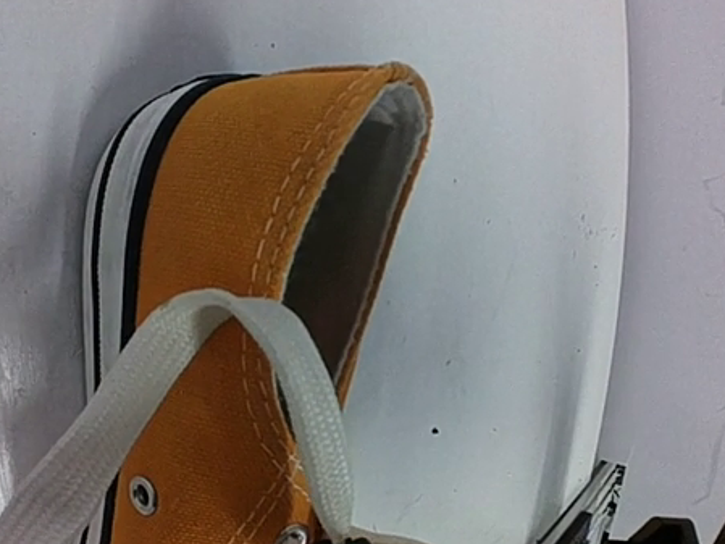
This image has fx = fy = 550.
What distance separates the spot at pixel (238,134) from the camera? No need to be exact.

102 mm

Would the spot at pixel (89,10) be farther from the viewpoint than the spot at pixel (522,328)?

Nope

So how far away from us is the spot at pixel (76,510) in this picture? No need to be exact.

90 mm

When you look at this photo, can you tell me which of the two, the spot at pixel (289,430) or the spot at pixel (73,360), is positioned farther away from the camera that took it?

The spot at pixel (73,360)

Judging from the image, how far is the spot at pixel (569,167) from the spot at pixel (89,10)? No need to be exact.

350 mm

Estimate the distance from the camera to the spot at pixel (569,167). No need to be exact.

387 mm

